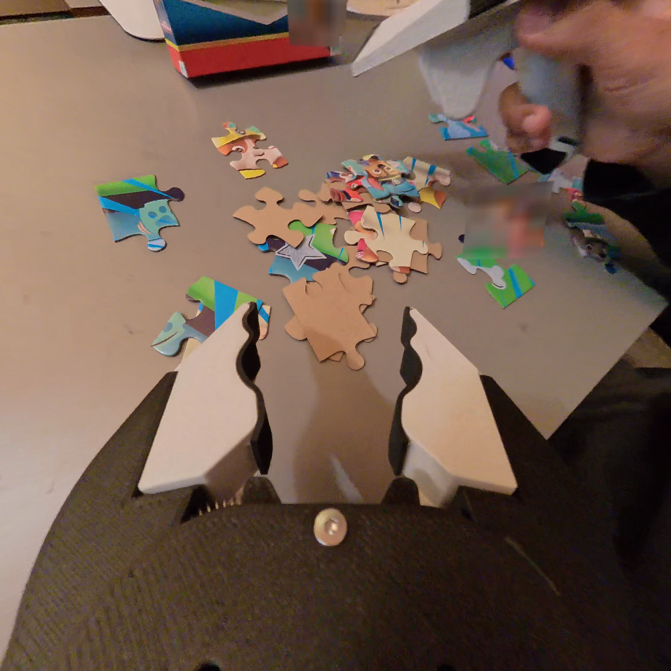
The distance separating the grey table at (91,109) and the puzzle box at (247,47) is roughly 15.7 cm.
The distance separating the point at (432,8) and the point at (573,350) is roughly 23.6 cm.
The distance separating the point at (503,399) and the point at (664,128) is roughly 21.9 cm.
